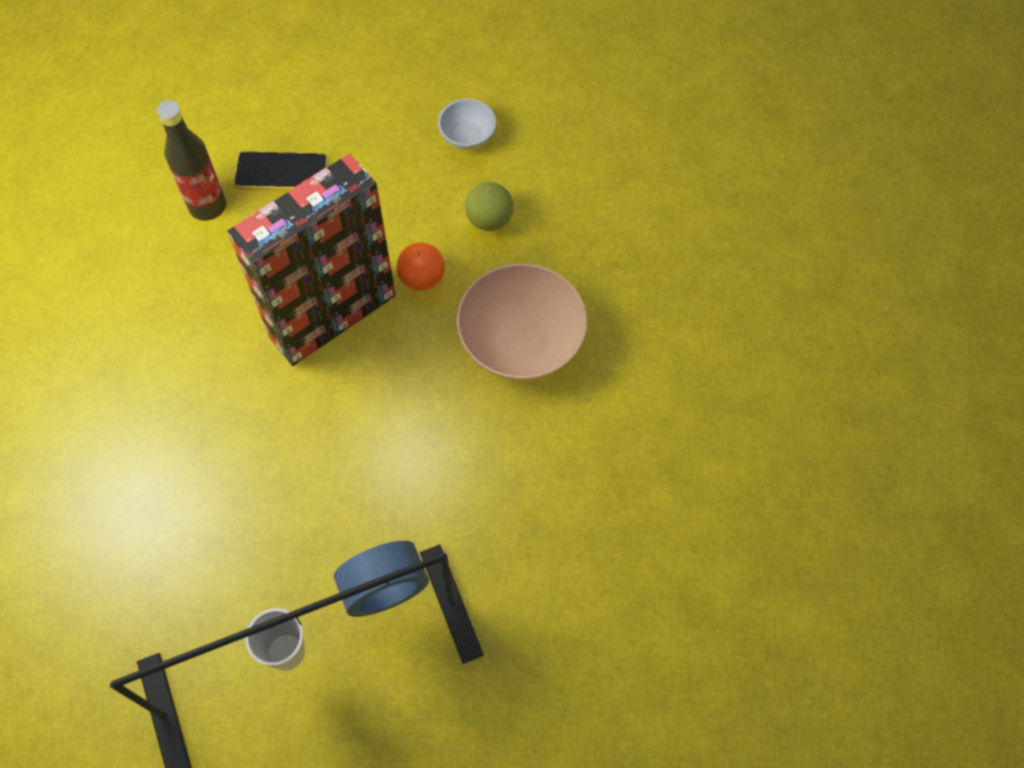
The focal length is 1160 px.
Q1. For the log: distance between the bowl located at (521, 321) and the phone located at (276, 169)?
A1. Approximately 1.5 ft

Q2. farther from camera: the spot at (491, 159) than the box located at (317, 258)? Reply YES or NO.
A2. YES

Q3. The phone located at (276, 169) is how far from the camera?
A3. Approximately 6.0 ft

Q4. Which is closer: the bowl located at (521, 321), the spot at (814, 7)?
A4. The bowl located at (521, 321)

Q5. Depth of the spot at (361, 239) from the viewer?
A5. Approximately 5.1 ft

Q6. Give the 3D distance separating the spot at (491, 159) and the box located at (317, 258).
A6. Approximately 1.5 ft

Q7. Could you check if the spot at (166, 691) is closer to the camera than 4 ft? Reply YES or NO.
A7. NO

Q8. Estimate how far from the lens the spot at (440, 543) is.
A8. Approximately 5.1 ft

